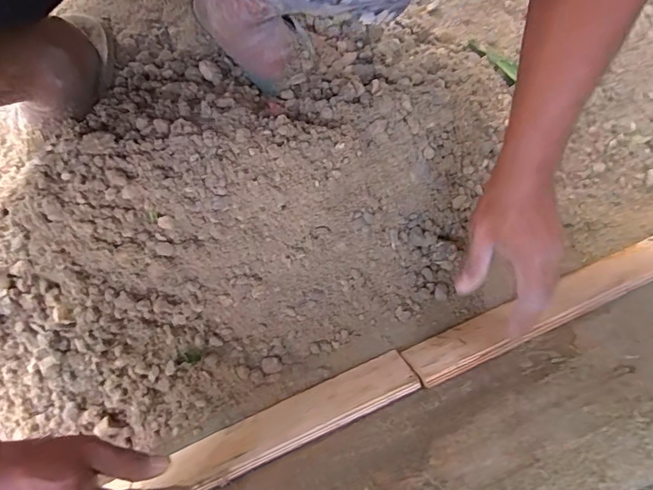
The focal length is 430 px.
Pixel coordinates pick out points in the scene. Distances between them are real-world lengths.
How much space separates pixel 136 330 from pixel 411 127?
40.0cm

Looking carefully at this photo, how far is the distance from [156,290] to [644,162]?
2.207 feet

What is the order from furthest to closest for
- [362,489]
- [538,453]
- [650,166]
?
[650,166] > [362,489] > [538,453]

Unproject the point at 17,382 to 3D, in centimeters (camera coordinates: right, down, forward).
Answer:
(-34.4, 15.3, 48.2)

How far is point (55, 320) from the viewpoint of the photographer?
46.9 cm

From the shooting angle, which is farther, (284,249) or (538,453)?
(284,249)

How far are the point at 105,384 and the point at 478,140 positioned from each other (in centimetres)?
54.0

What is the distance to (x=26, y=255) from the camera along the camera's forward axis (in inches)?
18.00

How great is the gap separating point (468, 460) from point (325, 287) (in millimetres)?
242

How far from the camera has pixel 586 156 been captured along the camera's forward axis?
1.932 feet

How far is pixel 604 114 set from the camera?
1.941ft

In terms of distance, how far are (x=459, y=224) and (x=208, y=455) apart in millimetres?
412

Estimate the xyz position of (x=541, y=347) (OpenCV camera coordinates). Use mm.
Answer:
(229, 109, 447)

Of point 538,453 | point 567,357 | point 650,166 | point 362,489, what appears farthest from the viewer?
point 650,166

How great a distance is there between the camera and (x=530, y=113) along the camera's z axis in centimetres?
34.9

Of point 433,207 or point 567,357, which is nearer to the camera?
point 567,357

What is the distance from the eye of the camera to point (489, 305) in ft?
1.827

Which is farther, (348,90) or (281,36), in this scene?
(281,36)

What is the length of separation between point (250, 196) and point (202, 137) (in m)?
0.078

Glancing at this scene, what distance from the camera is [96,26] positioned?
22.23 inches

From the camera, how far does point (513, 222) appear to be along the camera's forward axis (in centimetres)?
38.9

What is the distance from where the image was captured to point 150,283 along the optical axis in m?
0.487

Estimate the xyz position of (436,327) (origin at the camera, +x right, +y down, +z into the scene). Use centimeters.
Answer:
(14.4, 10.8, 55.5)
